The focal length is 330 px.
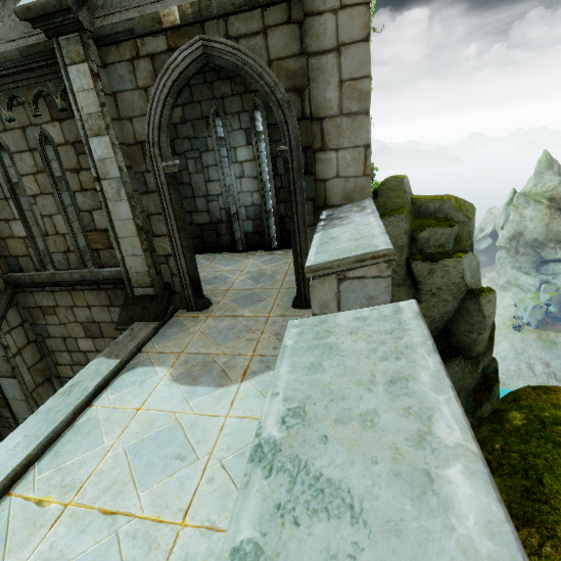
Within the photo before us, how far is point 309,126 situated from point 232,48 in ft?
4.44

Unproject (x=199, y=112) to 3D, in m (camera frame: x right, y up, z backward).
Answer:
(-1.92, 3.96, -7.60)

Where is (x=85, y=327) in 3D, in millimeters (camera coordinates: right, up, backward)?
(-4143, -994, -6790)

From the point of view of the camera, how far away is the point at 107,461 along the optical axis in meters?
3.08

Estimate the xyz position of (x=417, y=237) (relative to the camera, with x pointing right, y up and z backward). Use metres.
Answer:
(2.85, 0.90, -6.93)

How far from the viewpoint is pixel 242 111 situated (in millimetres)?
7452

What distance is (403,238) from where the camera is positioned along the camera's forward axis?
7004 millimetres

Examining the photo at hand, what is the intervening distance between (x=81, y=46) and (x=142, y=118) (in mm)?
1103

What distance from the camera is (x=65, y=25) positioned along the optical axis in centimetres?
410

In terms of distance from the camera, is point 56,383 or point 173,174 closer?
point 173,174

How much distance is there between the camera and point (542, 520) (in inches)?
141

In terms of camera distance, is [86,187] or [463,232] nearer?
[86,187]

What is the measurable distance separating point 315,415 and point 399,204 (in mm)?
6805

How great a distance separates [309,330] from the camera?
1672 mm

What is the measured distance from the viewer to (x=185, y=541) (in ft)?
7.83

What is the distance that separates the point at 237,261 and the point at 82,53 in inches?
194

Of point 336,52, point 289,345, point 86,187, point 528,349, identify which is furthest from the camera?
point 528,349

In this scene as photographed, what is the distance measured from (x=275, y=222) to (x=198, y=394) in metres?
5.43

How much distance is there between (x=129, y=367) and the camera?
4458 mm

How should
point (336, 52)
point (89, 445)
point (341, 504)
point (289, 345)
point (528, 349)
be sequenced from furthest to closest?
point (528, 349)
point (336, 52)
point (89, 445)
point (289, 345)
point (341, 504)

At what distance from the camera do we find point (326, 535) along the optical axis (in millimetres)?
787

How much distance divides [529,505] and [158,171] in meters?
6.34

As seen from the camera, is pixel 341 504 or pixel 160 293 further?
pixel 160 293
